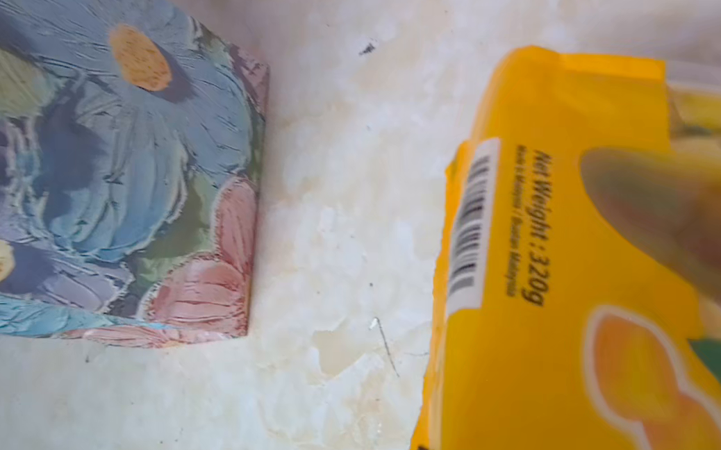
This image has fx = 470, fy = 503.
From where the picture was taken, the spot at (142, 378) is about 413 mm away.
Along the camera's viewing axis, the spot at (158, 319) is 300 mm out.
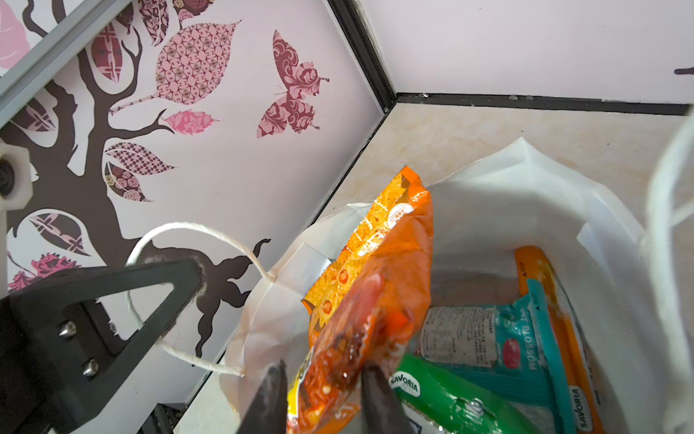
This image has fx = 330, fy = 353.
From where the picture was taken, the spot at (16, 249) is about 391 mm away.
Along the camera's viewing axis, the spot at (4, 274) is 157 mm out.
